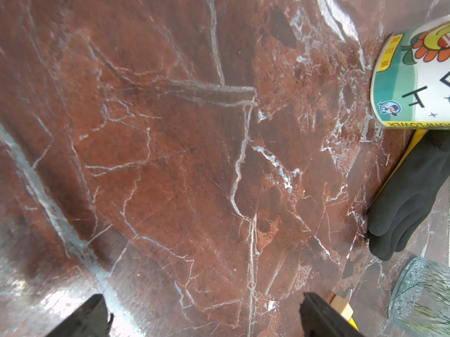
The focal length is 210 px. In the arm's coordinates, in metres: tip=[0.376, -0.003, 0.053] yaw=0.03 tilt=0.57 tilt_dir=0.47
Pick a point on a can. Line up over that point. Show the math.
Can: at (439, 75)
Going straight down, the gripper lands at: (171, 258)
Gap right in the picture ≈ 0.192 m
Gap up in the picture ≈ 0.108 m
Picture right, in the arm's axes = (cos(yaw), sin(yaw)) = (cos(0.03), sin(0.03)) = (1.000, 0.030)
Picture up, in the arm's axes = (-sin(yaw), cos(yaw)) = (-0.030, 1.000)
Move = gap right * picture right + gap up * picture up = 0.192 * (1.000, 0.030) + 0.108 * (-0.030, 1.000) = (0.189, 0.114) m
Goal = tip + move = (0.376, -0.003) + (0.189, 0.114) = (0.565, 0.111) m
Length of the move = sqrt(0.189^2 + 0.114^2) = 0.221 m
Lined up before moving (within 0.02 m)? 0.221 >= 0.02, so no
